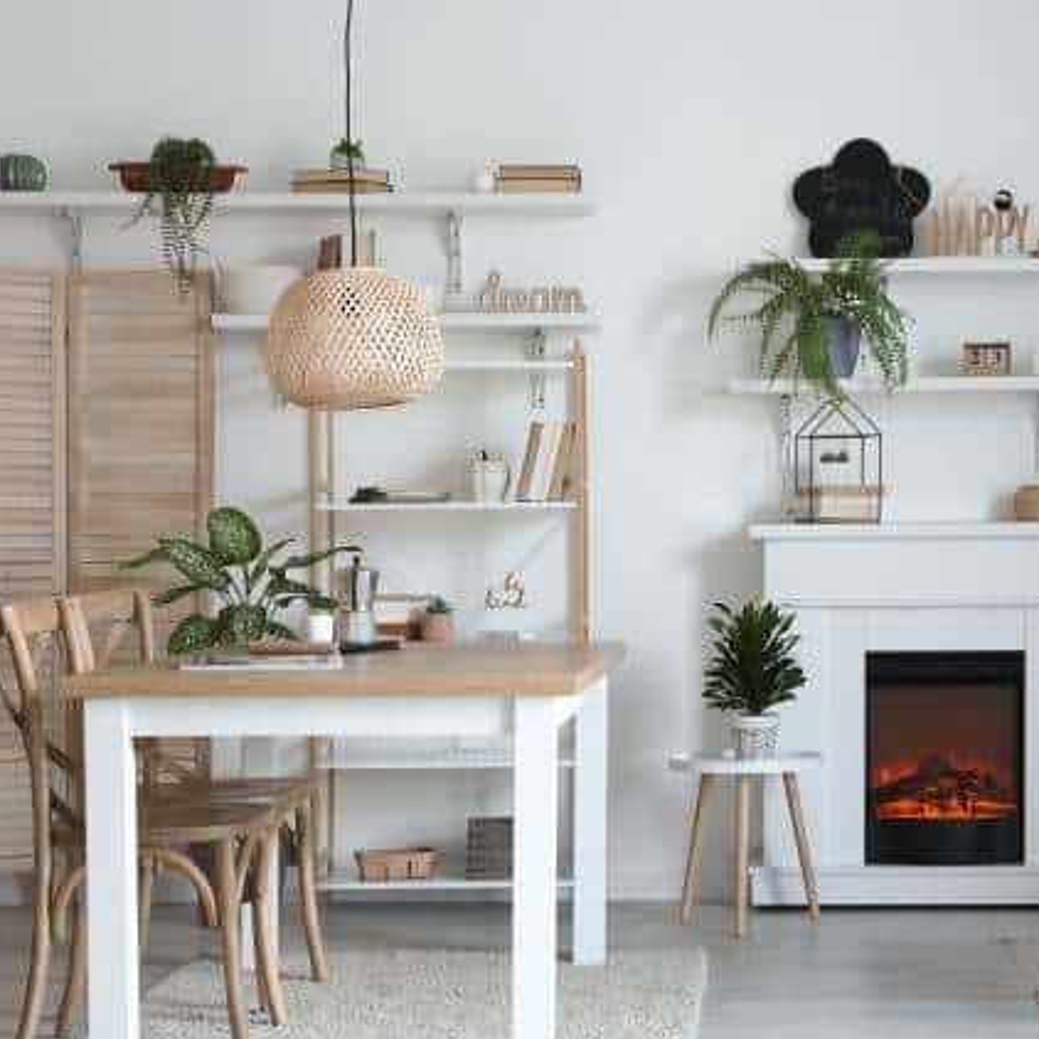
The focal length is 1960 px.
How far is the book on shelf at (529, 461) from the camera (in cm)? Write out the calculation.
Endpoints: (541, 420), (525, 501)
Real size: about 23.6 cm
Apparent size = sqrt((541 - 525)^2 + (501 - 420)^2) = 83 px
Distance = focal length * real size / apparent size = 1960 * 23.6 / 83 = 557.3 cm
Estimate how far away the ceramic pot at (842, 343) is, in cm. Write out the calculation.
Endpoints: (839, 314), (844, 380)
Real size: about 18.9 cm
Apparent size = sqrt((844 - 839)^2 + (380 - 314)^2) = 66 px
Distance = focal length * real size / apparent size = 1960 * 18.9 / 66 = 561.3 cm
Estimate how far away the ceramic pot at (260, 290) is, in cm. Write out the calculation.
Endpoints: (218, 279), (299, 279)
Real size: about 22.8 cm
Apparent size = 299 - 218 = 81 px
Distance = focal length * real size / apparent size = 1960 * 22.8 / 81 = 551.7 cm
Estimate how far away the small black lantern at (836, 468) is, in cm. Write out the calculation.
Endpoints: (837, 399), (837, 523)
Real size: about 36.9 cm
Apparent size = 523 - 399 = 124 px
Distance = focal length * real size / apparent size = 1960 * 36.9 / 124 = 583.3 cm
